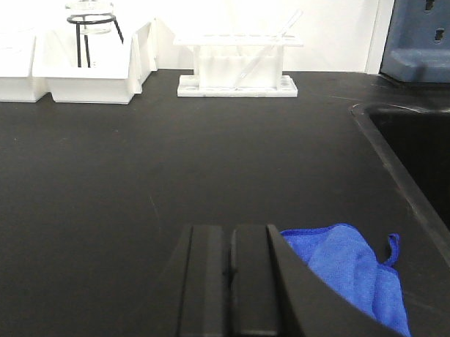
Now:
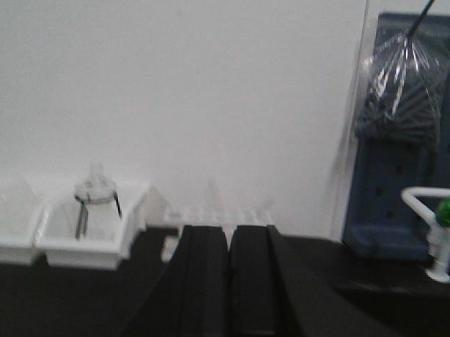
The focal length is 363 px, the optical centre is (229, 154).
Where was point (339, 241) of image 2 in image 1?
[376, 73]
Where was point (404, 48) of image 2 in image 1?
out of view
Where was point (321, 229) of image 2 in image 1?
[355, 61]
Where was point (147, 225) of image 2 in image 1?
[158, 68]
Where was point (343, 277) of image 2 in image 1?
[382, 101]
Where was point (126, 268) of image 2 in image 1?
[138, 102]
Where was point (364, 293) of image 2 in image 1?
[407, 113]
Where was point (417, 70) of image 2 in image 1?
out of view
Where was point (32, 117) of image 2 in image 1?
out of view
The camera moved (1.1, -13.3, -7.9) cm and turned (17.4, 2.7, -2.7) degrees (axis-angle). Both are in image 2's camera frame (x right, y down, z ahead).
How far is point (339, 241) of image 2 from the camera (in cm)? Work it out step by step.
Match in image 1: (376, 73)
Lens distortion: small
With the camera's turn undone = (376, 73) rotated by (-17.4, -2.7, 2.7) degrees = (355, 191)
Disparity in y = 191 - 241 = -50 px
Pixels from centre = 191 - 154 = 37 px
Depth = (focal length * move down - pixels from centre * move ahead) / disparity = (363 * (-13.3) - 37 * (-7.9)) / (-50) = (-4827.9 - (-292.3)) / (-50) = -4535.6 / (-50) = 90.7 cm
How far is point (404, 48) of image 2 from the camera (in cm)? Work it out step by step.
Match in image 1: out of view, so can't triangulate
Estimated depth ≈ 74.3 cm
